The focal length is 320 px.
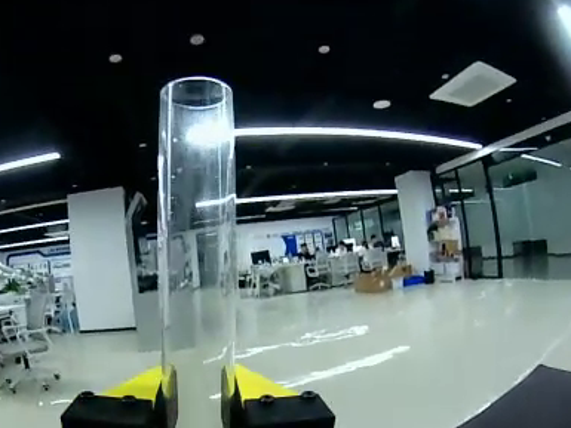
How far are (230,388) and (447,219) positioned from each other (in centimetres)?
653.2

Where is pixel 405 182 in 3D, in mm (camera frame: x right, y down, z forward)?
(2552, -697, 6261)

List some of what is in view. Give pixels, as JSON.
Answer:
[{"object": "clear glass test tube", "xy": [197, 279]}]

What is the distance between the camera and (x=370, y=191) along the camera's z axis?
233.68 inches

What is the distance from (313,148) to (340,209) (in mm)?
1654

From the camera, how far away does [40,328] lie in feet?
6.833

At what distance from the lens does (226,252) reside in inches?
3.44

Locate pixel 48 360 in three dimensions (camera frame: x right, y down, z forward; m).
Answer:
(-2.659, 1.670, 2.537)

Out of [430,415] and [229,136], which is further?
[430,415]

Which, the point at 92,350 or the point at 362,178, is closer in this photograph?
the point at 92,350

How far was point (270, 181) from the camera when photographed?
535.3cm

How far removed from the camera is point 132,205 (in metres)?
4.697

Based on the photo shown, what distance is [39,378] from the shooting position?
1.957 meters

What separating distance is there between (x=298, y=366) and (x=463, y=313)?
2.442 m

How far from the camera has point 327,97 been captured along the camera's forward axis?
3.529 m

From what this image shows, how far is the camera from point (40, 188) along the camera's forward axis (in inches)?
153.96

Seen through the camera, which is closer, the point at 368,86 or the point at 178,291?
the point at 178,291

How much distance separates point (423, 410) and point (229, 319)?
2.136 m
